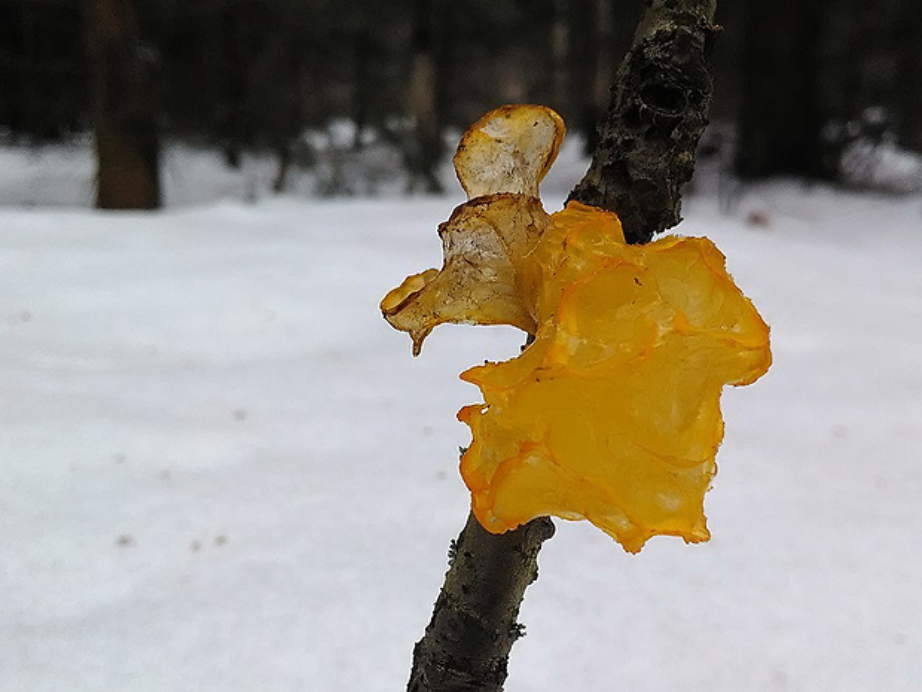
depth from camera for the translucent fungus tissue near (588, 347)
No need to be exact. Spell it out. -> one hundred sixty-eight millimetres
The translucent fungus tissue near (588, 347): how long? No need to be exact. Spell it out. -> sixty-two millimetres
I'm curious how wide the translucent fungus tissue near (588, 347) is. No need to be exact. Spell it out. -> forty millimetres
